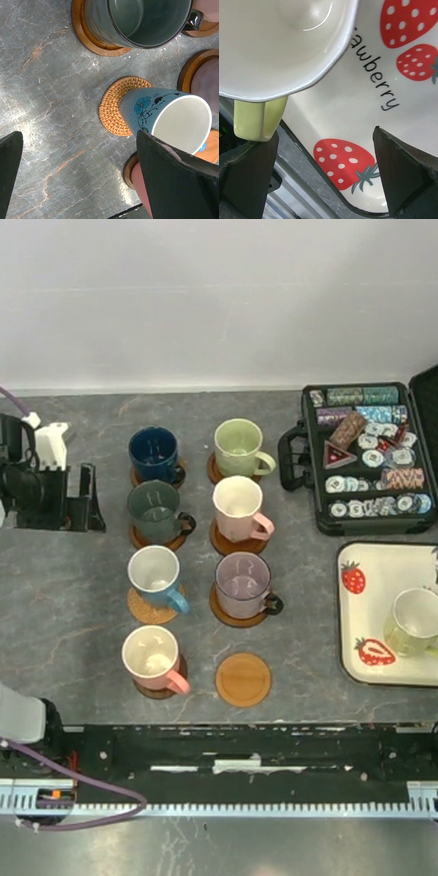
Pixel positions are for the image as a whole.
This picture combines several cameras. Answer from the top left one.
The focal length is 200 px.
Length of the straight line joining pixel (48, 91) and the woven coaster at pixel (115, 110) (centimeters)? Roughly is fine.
Approximately 11 centimeters
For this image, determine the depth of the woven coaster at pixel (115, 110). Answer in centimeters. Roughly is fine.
Approximately 31 centimeters
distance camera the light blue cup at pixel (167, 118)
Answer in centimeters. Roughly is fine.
Approximately 26 centimeters
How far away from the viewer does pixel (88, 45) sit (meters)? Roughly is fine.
Approximately 0.26 meters
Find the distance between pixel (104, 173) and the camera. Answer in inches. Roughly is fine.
Approximately 14 inches
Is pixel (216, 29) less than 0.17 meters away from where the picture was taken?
Nope
